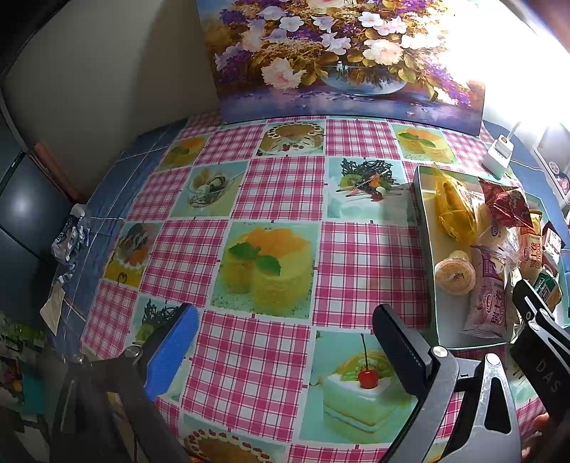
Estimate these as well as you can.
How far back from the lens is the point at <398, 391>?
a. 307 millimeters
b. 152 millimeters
b.

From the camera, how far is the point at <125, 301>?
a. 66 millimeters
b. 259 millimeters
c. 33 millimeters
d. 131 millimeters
b.

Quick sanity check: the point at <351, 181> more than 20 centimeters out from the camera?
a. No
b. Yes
b.

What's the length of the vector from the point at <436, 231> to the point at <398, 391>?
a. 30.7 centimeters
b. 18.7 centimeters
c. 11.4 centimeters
b.

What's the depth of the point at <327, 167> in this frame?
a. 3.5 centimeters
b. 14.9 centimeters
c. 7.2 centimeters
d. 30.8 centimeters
d.

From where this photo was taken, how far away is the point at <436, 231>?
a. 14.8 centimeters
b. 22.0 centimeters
b.

